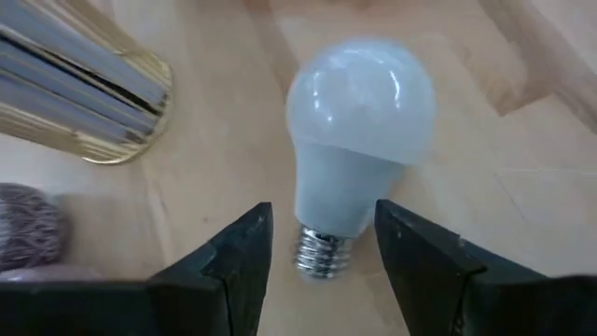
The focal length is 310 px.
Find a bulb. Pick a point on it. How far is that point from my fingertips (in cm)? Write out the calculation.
Where the fingertips would meet: pixel (327, 221), depth ≈ 10.9 cm
Bulb: pixel (361, 103), depth ≈ 11.7 cm
Forward = object depth - fingertip depth = 11.7 - 10.9 = 0.8 cm
Right of the fingertips ≈ 1.4 cm
Down from the fingertips ≈ -4.4 cm
Straight-line distance = √(forward² + right² + down²) = √(0.8² + 1.4² + (-4.4)²) = 4.7 cm
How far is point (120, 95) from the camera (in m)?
0.160
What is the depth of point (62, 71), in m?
0.137
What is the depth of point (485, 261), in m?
0.064
